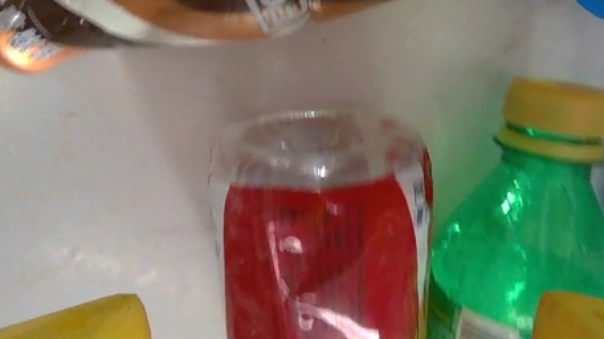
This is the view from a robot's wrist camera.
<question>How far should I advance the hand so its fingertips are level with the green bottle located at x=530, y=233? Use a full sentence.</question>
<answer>Projected onto the approach axis, the distance from the fingertips to the green bottle located at x=530, y=233 comes to 5 cm.</answer>
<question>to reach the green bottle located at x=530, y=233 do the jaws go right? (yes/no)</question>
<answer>Yes.</answer>
